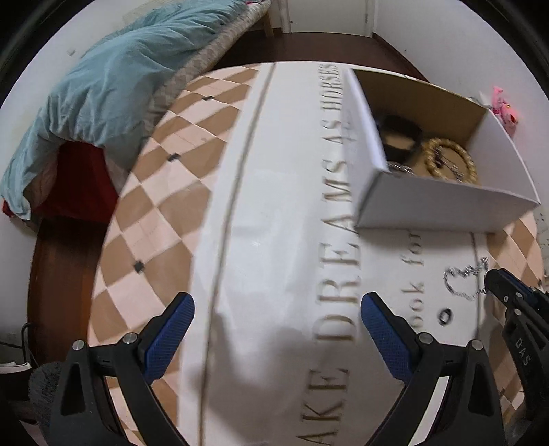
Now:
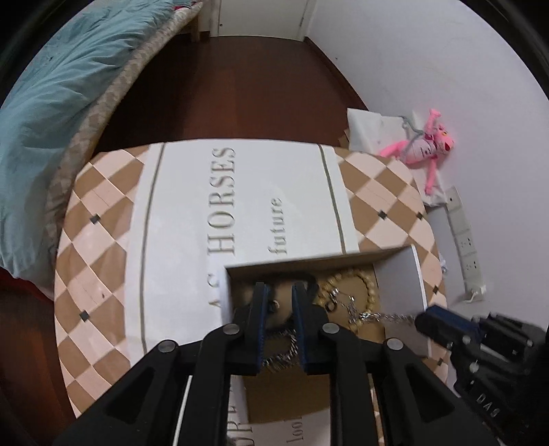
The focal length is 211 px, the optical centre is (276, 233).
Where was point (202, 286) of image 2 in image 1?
[318, 126]
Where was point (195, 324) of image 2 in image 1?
[308, 151]
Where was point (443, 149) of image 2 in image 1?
[510, 121]
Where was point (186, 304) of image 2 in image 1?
[300, 137]
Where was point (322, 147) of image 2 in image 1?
[405, 75]
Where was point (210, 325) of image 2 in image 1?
[324, 153]
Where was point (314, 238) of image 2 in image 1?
hidden
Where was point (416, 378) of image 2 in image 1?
on the gripper
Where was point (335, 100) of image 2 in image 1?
hidden
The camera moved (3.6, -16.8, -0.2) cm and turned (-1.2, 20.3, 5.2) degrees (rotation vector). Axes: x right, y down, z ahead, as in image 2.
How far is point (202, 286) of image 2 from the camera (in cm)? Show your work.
In image 1: (318, 126)
Lens distortion: too large to triangulate
Estimated depth ≈ 19.6 cm
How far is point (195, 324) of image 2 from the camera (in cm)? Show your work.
In image 1: (308, 151)
Lens distortion: too large to triangulate
Estimated depth ≈ 18.2 cm
